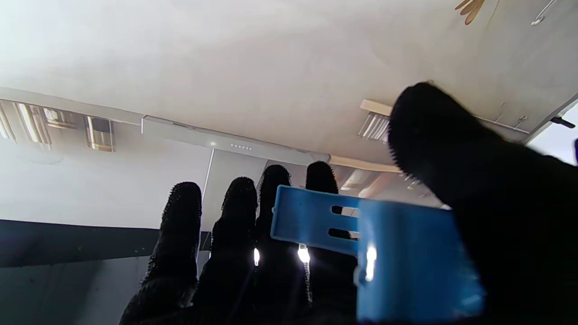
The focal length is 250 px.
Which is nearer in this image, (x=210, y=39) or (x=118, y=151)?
(x=210, y=39)

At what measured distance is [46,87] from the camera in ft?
1.738

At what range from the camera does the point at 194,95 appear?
597mm

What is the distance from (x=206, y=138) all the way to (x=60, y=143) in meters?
0.359

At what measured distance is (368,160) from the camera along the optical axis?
2.791 feet

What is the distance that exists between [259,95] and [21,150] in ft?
2.025

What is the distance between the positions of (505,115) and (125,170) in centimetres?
121.4

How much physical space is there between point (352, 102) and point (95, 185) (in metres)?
0.792

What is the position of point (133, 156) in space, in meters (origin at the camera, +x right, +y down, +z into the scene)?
(-0.406, -0.014, 0.681)

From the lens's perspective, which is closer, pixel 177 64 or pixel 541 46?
pixel 177 64

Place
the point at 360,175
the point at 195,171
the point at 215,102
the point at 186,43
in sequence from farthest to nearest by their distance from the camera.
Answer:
the point at 360,175 → the point at 195,171 → the point at 215,102 → the point at 186,43

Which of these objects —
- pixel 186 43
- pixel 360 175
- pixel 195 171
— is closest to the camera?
pixel 186 43

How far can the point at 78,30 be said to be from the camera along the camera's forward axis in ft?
1.563

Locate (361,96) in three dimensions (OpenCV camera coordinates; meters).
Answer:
(0.223, -0.179, 0.676)

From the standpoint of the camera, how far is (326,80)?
629 mm

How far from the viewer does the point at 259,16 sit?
0.512 m

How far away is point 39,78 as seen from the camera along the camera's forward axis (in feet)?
1.694

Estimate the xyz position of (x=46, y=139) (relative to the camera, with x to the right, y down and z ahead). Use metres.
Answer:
(-0.577, -0.055, 0.600)

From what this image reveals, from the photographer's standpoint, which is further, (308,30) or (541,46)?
(541,46)

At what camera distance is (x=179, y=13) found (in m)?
0.486

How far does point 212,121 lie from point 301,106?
9.45 inches

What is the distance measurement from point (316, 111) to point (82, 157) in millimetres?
644

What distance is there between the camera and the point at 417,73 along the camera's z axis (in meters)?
0.661
